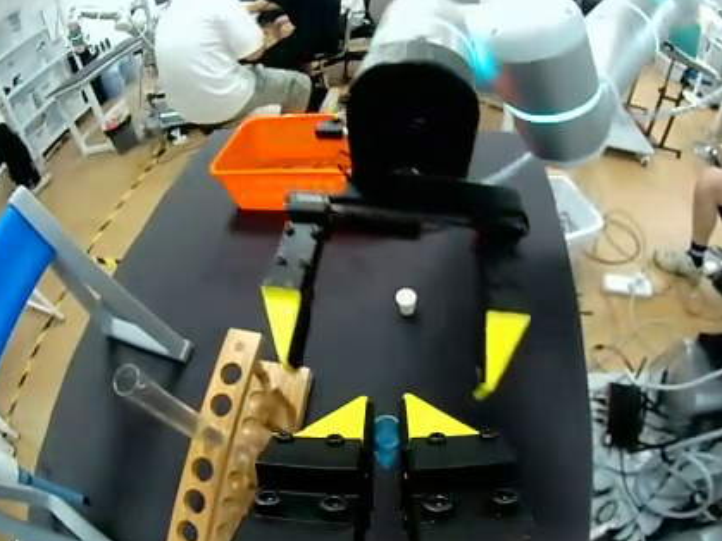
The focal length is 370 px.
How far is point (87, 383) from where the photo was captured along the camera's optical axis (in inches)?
15.56

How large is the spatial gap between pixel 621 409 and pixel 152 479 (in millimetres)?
1154

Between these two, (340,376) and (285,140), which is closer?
(340,376)

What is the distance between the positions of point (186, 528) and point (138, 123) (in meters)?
3.157

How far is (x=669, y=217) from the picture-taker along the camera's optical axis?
1410mm

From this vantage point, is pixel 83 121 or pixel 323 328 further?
pixel 83 121

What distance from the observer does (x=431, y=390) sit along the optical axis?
36.0 cm

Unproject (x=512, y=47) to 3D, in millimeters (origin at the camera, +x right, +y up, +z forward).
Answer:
(114, 172, 225)

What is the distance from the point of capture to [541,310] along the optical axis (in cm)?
39.7

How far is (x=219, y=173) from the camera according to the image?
0.490 metres

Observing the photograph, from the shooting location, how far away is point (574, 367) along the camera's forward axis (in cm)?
34.7

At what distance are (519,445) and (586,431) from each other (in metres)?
0.077

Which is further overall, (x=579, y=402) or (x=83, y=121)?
(x=83, y=121)

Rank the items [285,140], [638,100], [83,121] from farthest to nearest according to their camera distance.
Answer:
[83,121] > [638,100] > [285,140]

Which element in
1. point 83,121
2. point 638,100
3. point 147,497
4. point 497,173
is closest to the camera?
point 147,497

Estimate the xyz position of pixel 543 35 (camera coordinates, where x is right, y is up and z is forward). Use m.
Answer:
(0.132, 0.174, 0.204)

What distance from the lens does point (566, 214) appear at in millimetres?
1256

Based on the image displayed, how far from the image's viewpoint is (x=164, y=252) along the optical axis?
527 millimetres

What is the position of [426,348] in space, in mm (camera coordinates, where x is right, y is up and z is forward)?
(71, -86, 390)

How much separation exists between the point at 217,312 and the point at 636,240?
172.6 cm

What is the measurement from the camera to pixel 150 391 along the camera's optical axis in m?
0.183

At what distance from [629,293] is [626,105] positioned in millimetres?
1873

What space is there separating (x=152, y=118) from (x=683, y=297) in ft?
11.836
